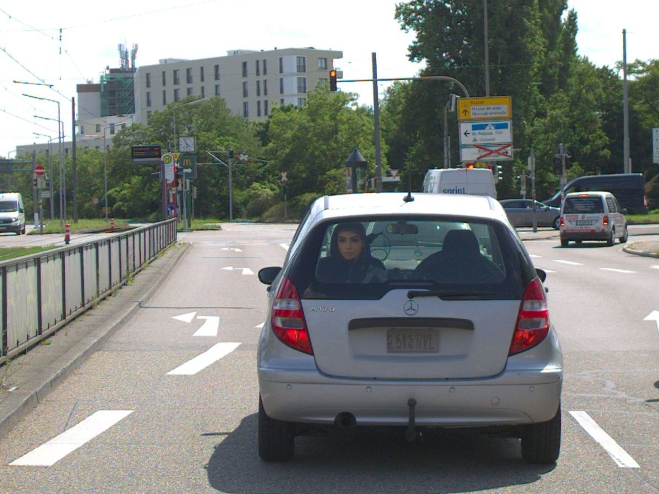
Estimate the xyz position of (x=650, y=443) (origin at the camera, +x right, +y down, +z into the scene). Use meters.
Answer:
(2.05, 1.25, 12.27)

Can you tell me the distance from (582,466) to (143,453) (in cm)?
263

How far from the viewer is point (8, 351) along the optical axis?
14339 millimetres

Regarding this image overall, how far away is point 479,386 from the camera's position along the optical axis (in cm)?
1030

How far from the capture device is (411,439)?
417 inches

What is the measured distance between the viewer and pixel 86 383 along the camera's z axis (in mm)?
16063

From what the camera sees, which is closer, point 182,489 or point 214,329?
point 182,489

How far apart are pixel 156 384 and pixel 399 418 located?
6.08 m

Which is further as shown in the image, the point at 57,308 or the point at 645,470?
the point at 57,308

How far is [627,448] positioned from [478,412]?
2097 mm

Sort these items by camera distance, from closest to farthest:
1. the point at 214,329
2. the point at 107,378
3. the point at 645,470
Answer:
the point at 645,470 < the point at 107,378 < the point at 214,329

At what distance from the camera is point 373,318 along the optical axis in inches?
407

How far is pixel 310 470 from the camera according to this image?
10955mm

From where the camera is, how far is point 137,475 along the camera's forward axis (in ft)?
35.4

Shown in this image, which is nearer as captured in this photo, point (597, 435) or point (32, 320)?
point (597, 435)

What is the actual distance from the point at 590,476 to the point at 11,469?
129 inches

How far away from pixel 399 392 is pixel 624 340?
11.1 m

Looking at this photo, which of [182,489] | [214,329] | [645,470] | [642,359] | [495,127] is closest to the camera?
[182,489]

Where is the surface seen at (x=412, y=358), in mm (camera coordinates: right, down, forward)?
(453, 606, 10450)

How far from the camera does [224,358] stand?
1864 cm

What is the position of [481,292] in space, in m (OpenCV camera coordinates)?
(0.82, 0.24, 10.32)

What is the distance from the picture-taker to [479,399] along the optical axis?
10315 mm

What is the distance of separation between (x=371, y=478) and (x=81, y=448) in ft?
7.05
